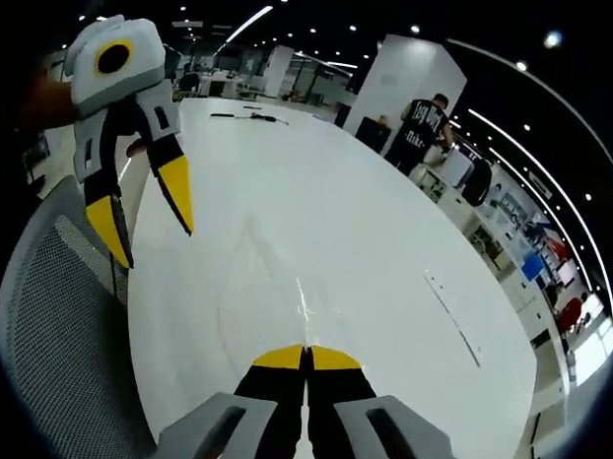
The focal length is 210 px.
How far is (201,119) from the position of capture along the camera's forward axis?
2.372 feet

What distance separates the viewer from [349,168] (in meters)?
0.772

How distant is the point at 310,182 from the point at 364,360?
1.489 ft

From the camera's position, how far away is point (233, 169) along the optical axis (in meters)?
0.483

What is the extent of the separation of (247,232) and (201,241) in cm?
8.2

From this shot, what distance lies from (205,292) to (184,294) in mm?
29

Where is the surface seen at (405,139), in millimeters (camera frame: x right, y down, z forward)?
(1196, -1114, 2155)

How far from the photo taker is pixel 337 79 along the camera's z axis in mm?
4281

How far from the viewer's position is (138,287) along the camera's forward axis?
0.661 feet

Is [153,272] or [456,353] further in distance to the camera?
[456,353]

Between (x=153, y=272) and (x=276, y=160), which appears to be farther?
(x=276, y=160)

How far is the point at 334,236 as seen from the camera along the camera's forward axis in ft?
1.384

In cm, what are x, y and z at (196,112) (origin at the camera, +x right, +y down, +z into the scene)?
(-52.6, -57.9, 79.1)

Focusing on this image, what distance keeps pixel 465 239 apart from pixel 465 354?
2.252 feet

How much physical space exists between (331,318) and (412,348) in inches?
6.32

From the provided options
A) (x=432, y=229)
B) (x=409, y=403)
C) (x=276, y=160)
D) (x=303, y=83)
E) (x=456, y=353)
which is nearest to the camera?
(x=409, y=403)

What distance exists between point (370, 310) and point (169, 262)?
1.051 ft

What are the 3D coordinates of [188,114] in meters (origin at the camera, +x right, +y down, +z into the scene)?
(-0.541, -0.547, 0.747)

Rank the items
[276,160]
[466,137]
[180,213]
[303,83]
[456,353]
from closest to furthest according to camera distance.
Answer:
[180,213] → [456,353] → [276,160] → [466,137] → [303,83]

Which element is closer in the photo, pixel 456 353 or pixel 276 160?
pixel 456 353

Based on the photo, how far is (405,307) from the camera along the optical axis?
34.2cm

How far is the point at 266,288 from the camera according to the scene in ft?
0.921

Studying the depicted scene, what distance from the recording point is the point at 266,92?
4.732 m
